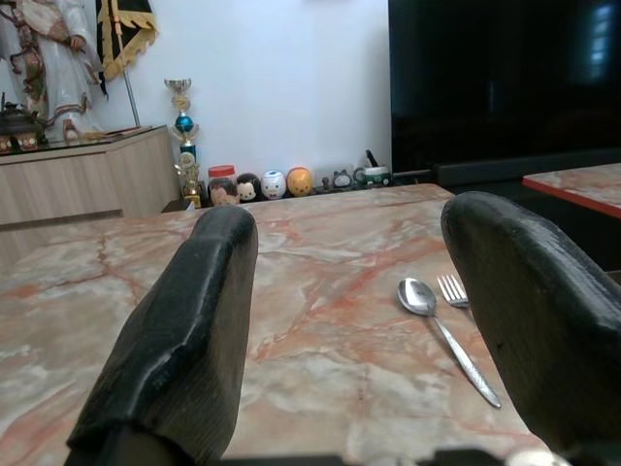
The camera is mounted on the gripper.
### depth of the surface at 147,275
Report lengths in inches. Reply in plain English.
Looking through the camera, the surface at 147,275 is about 24.1 in away.

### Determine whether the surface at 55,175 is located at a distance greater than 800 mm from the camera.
yes

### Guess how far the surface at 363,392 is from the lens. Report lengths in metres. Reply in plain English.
From the lens, the surface at 363,392 is about 0.331 m away.

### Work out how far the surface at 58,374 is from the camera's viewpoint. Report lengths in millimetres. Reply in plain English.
Relative to the camera, the surface at 58,374 sits at a depth of 397 mm.

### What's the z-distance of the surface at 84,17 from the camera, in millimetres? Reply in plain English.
Along the camera's viewing axis, the surface at 84,17 is 1262 mm out.

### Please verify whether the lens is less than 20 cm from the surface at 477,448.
no

